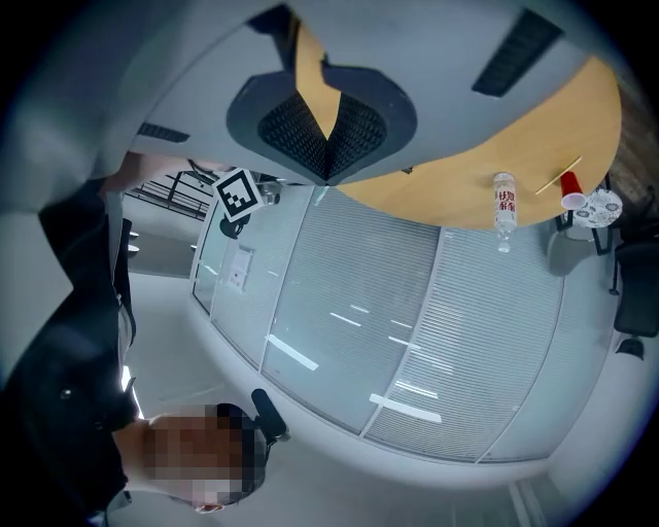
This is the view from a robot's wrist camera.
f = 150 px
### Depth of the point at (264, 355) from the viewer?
about 52.2 inches

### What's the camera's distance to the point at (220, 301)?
about 68.2 inches

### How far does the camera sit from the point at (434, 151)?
about 2.4 inches

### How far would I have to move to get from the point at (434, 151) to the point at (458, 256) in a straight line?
about 43.3 inches

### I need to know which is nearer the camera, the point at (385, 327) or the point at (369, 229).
the point at (385, 327)

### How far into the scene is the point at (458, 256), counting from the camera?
about 32.9 inches

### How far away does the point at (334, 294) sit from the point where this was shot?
about 44.7 inches

